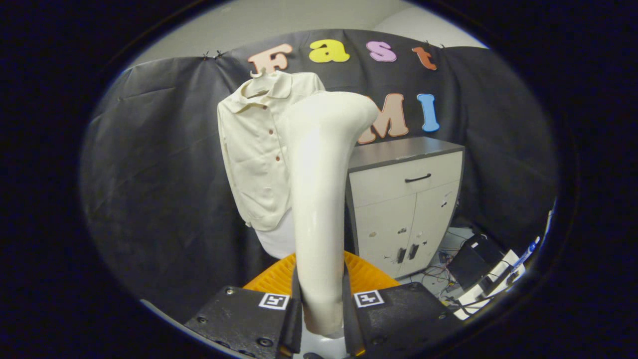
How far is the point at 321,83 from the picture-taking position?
1.488 ft

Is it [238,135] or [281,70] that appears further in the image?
[281,70]

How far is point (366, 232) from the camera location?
60.6cm

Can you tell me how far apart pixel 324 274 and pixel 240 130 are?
557 mm

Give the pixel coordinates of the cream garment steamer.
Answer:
(321,199)

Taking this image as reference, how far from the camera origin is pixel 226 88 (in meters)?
0.62

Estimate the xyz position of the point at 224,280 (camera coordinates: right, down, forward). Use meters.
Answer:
(-0.464, 0.510, 0.537)

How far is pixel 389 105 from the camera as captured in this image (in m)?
0.76

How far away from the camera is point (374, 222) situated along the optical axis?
1.915 ft

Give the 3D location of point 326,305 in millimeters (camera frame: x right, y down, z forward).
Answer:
(3, 94, 83)

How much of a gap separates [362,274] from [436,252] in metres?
1.03

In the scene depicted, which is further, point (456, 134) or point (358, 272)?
point (456, 134)

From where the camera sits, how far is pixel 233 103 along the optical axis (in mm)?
438

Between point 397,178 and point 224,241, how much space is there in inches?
30.50

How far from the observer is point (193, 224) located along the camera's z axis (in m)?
0.50

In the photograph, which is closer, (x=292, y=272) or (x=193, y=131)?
(x=292, y=272)

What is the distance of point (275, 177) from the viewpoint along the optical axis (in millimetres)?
527

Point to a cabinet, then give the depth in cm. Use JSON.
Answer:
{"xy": [406, 199], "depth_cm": 55.0}

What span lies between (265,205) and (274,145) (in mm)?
243

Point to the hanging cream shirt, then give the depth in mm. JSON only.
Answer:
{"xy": [254, 160], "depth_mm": 510}
